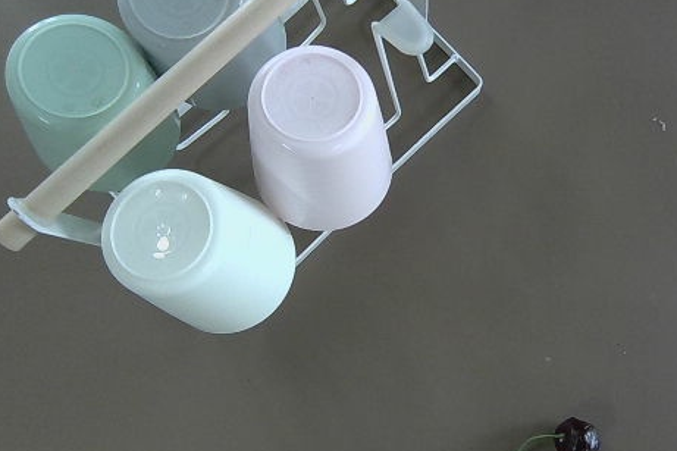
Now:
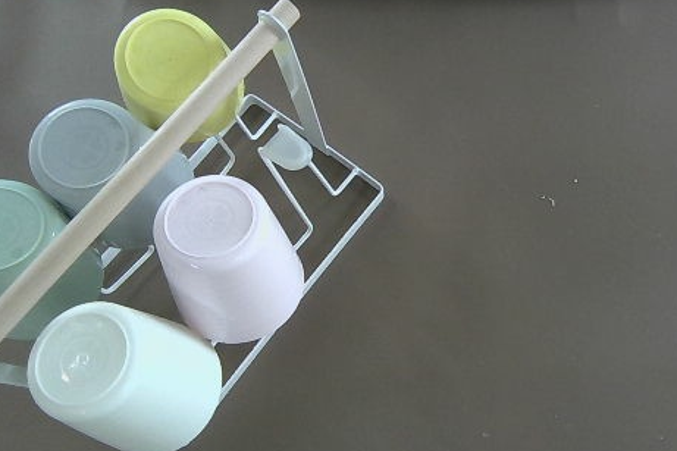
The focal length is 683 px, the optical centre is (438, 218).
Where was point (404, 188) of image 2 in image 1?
[503, 85]
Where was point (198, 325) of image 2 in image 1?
[278, 206]
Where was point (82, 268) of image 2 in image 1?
[166, 128]
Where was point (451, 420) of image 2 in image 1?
[516, 339]
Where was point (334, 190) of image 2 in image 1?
[429, 75]
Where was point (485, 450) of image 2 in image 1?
[546, 374]
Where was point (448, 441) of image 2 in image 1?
[509, 359]
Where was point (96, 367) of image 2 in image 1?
[175, 242]
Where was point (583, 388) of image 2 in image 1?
[659, 329]
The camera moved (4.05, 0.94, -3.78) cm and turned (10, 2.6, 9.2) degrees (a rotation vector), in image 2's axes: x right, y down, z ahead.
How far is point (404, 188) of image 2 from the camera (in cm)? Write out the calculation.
Same point in image 1: (503, 85)
Lens distortion: small
Corrected for the turn = (503, 85) rotated by (-10, -2.6, -9.2) degrees = (459, 200)
Shift in x = 459 - 404 = 55 px
Pixels from centre = 459 - 438 = 21 px
Depth = (focal length * move right - pixels from centre * move ahead) / shift = (683 * 4.05 - 21 * (-3.78)) / 55 = (2766.15 - (-79.38)) / 55 = 2845.53 / 55 = 51.7 cm
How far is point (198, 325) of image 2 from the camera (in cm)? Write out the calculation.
Same point in image 1: (278, 206)
Lens distortion: small
Corrected for the turn = (278, 206) rotated by (-10, -2.6, -9.2) degrees = (252, 355)
Shift in x = 252 - 198 = 54 px
Pixels from centre = 252 - 438 = -186 px
Depth = (focal length * move right - pixels from centre * move ahead) / shift = (683 * 4.05 - (-186) * (-3.78)) / 54 = (2766.15 - 703.08) / 54 = 2063.07 / 54 = 38.2 cm
